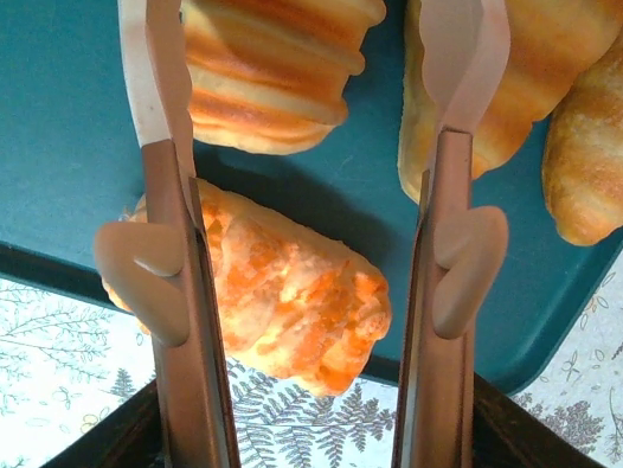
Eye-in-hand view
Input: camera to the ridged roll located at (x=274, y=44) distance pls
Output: 14.0 centimetres
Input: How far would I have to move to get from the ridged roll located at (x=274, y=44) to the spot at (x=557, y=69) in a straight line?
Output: 9.8 centimetres
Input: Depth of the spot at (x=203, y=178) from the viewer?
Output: 19.0 centimetres
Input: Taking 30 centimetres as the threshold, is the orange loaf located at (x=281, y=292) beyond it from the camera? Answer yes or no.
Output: no
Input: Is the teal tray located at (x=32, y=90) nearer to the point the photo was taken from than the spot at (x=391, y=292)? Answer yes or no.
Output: yes
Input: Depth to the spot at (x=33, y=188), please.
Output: 18.1 centimetres
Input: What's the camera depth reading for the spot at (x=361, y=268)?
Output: 18.4 centimetres
